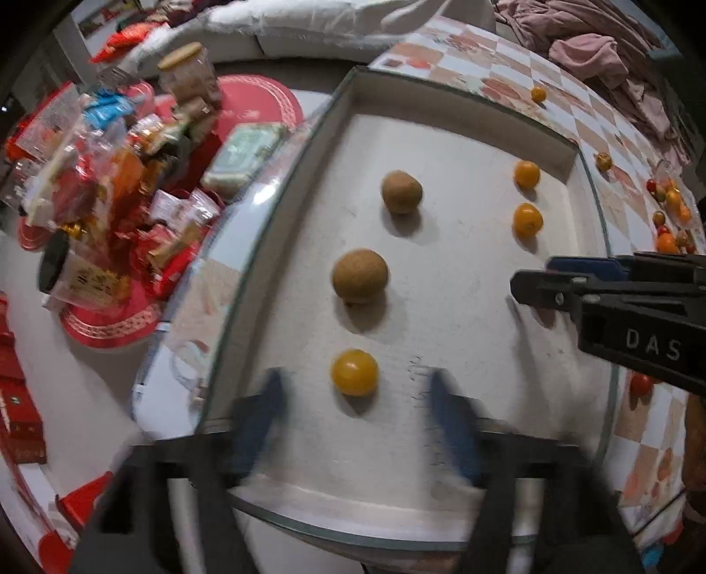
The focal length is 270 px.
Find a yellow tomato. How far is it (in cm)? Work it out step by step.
Location: (355, 372)
Edges: (330, 371), (379, 376)
Size in pixels = √((379 − 330)² + (376 − 371)²) = 49 px
Physical size ≈ 2.1 cm
Depth = focal length × physical size / size in pixels = 270 × 2.1 / 49 = 11.6 cm
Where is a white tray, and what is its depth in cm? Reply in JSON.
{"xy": [463, 146], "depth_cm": 17.5}
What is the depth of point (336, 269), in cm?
12.3
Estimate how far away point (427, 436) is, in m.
0.120
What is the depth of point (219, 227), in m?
0.163
